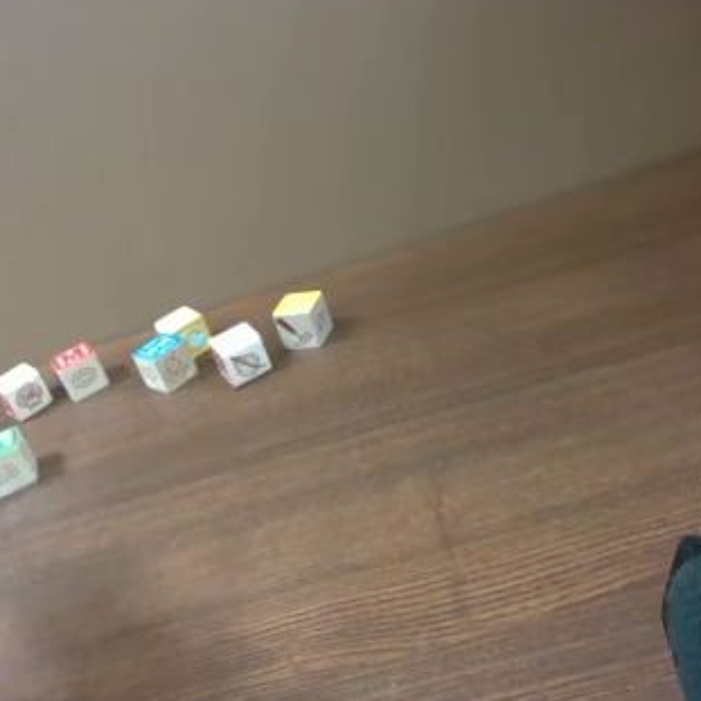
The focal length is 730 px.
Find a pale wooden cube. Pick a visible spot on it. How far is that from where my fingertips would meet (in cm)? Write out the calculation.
Where the fingertips would meet: pixel (310, 571), depth ≈ 9.5 cm
Pale wooden cube: pixel (242, 359), depth ≈ 50.6 cm
Forward = object depth - fingertip depth = 50.6 - 9.5 = 41.1 cm
Right of the fingertips ≈ -4.8 cm
Down from the fingertips ≈ 0.4 cm
Distance = sqrt(forward^2 + right^2 + down^2) = sqrt(41.1^2 + (-4.8)^2 + 0.4^2) = 41.4 cm
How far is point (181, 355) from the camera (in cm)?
53.1
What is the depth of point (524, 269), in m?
0.535
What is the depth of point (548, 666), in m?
0.267
